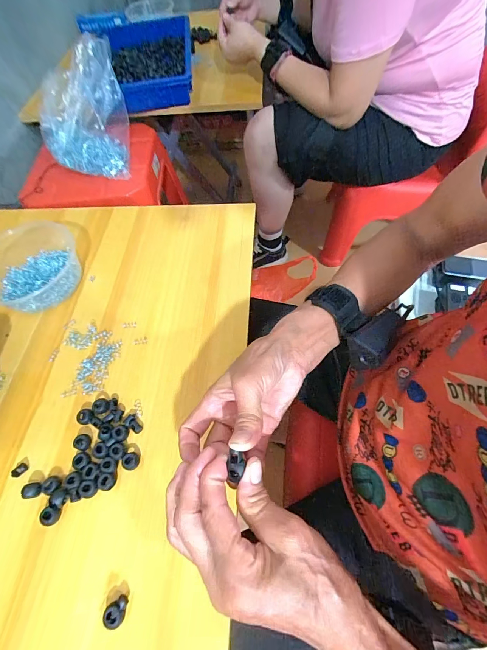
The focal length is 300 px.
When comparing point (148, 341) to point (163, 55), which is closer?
point (148, 341)

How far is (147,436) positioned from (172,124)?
37.15 inches

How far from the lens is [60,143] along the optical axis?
0.556 m

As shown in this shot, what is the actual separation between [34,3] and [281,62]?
82.2 cm

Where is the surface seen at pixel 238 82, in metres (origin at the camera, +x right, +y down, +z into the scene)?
(-0.009, -0.480, 0.599)

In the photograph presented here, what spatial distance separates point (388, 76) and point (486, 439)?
0.635m

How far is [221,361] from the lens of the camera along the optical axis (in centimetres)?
36.8

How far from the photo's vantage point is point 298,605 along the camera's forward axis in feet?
0.538

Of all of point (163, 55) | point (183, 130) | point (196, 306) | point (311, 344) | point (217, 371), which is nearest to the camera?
point (311, 344)

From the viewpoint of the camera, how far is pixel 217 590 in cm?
16.9

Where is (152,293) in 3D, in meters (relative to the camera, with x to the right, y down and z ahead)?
(-0.125, -0.044, 0.415)

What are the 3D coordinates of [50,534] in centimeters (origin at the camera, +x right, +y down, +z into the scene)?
(-18.2, 19.7, 28.5)

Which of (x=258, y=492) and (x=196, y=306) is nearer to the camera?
(x=258, y=492)

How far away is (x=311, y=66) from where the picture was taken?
0.529m

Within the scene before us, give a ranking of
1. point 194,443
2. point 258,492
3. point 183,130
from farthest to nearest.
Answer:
point 183,130 > point 194,443 > point 258,492

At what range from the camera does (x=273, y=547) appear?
18.0cm

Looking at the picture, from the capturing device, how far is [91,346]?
0.380 m

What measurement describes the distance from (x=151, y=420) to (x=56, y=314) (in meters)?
0.203

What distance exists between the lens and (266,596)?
0.530ft

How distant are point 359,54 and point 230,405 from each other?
0.561m

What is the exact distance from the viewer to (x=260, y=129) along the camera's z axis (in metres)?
0.593

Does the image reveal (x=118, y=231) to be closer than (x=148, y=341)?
No

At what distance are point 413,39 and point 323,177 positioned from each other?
0.852ft
